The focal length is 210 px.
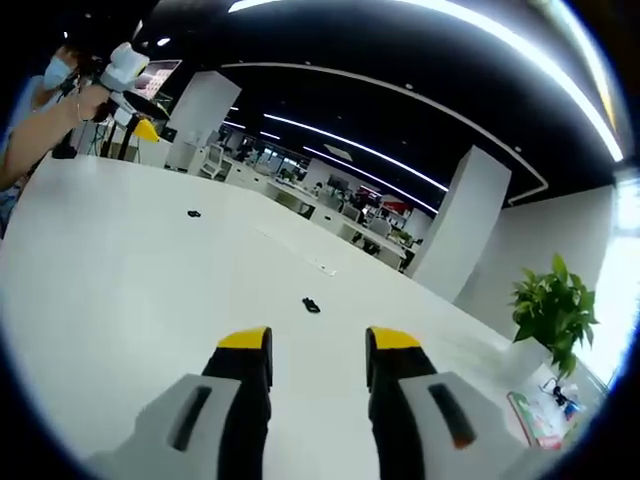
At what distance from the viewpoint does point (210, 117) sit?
4.244 m

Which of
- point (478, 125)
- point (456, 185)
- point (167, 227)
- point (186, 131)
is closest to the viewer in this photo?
point (167, 227)

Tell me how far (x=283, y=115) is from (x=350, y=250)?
5.070 m

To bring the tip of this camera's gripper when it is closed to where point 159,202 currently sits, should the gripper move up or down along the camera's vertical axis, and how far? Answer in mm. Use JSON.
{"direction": "up", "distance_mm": 135}

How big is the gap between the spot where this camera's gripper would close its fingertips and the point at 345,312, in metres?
0.251

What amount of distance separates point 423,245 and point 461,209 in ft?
2.572

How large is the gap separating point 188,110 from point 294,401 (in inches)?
228.66

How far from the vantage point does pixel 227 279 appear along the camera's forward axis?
276 millimetres

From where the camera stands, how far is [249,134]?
5021 mm

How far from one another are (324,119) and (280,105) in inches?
49.51

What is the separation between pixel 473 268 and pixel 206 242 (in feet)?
9.801

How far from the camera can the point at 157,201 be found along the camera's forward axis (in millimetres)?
362

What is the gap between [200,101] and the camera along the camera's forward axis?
3808mm

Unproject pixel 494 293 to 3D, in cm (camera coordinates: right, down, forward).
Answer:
(234.8, 73.8, 203.0)

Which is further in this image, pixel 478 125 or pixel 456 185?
pixel 456 185

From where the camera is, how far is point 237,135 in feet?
16.667

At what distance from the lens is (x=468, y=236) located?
2.257 meters

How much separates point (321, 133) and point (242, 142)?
2214mm

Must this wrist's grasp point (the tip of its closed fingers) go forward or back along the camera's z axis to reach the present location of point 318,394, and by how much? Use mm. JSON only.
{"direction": "forward", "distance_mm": 35}

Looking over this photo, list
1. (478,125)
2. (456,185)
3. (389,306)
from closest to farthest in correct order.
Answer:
(389,306) < (478,125) < (456,185)

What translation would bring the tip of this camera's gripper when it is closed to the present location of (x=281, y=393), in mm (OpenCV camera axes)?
(-45, 81, 20)

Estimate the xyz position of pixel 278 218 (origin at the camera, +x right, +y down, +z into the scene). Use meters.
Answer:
(-0.163, -0.080, 0.832)

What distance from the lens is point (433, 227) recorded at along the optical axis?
2.710 m

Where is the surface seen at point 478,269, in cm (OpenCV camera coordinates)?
(232.2, 45.3, 241.6)

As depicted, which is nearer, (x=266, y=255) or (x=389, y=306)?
(x=266, y=255)

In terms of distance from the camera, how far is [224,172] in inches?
127.81
